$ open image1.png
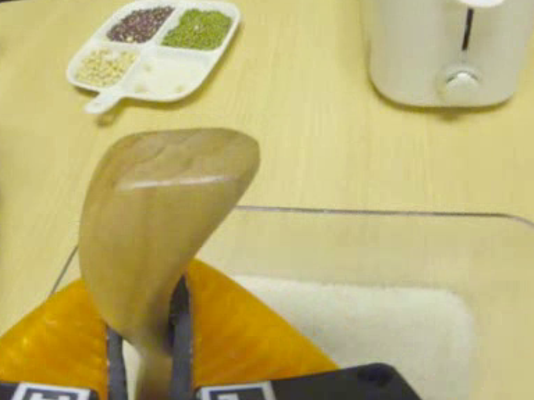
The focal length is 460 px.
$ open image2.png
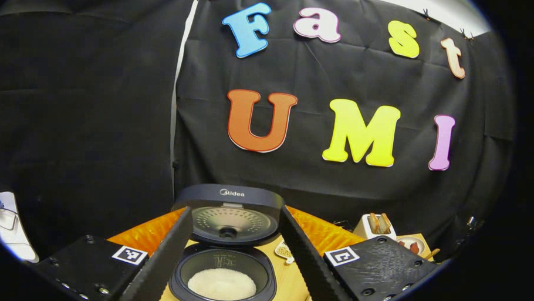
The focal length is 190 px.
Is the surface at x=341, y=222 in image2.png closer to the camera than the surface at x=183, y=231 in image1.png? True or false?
false

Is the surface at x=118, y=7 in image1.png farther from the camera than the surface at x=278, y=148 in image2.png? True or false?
false

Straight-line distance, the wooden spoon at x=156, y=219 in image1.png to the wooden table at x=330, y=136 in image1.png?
~268 mm

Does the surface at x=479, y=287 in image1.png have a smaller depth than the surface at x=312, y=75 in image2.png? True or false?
true

